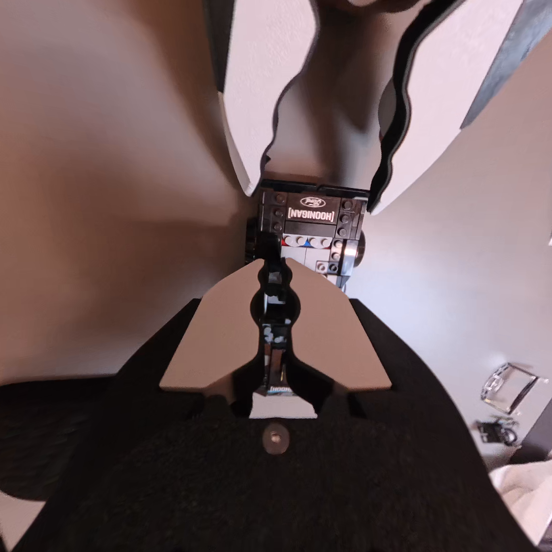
The surface at <296, 221> or the surface at <235, 217>: which one is nearer the camera? the surface at <296, 221>
Which one is farther, camera-wise: the surface at <117, 219> or the surface at <473, 527>? the surface at <117, 219>
Depth of the surface at <94, 114> from the viewer (mm)? 137 millimeters
Which of the two, the surface at <466, 87> or the surface at <277, 292>, is further from the camera? the surface at <277, 292>
